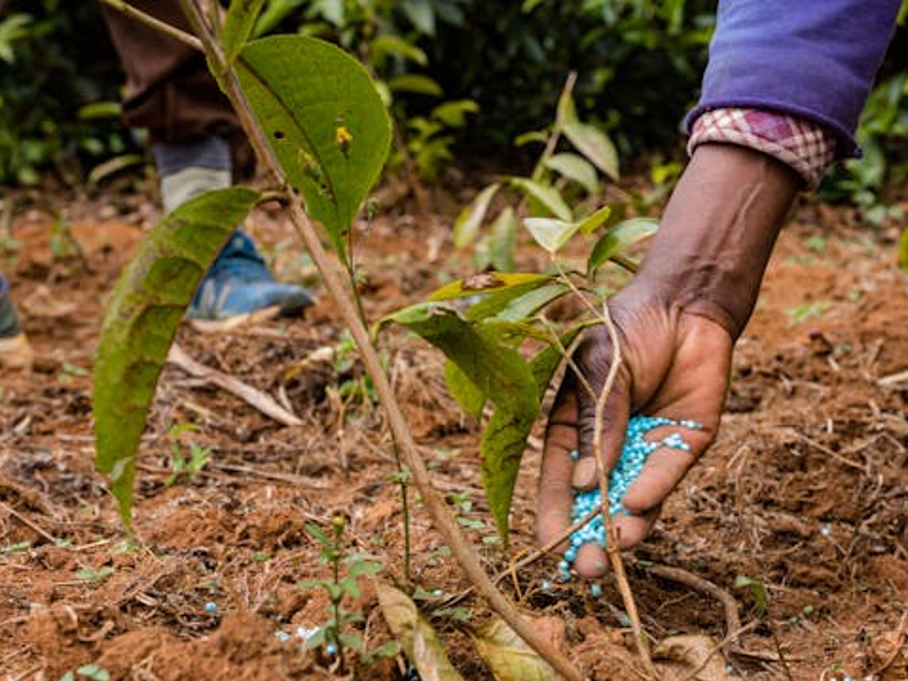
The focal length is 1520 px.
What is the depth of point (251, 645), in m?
0.770
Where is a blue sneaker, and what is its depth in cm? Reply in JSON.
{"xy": [243, 289], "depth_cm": 153.7}
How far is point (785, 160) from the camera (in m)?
0.975
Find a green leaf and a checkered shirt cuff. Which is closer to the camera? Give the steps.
Green leaf: at (154, 325), depth ≈ 72.9 cm
Checkered shirt cuff: at (768, 137), depth ≈ 96.9 cm
Depths: 72.9 < 96.9
Closer: green leaf
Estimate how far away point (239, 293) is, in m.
1.528
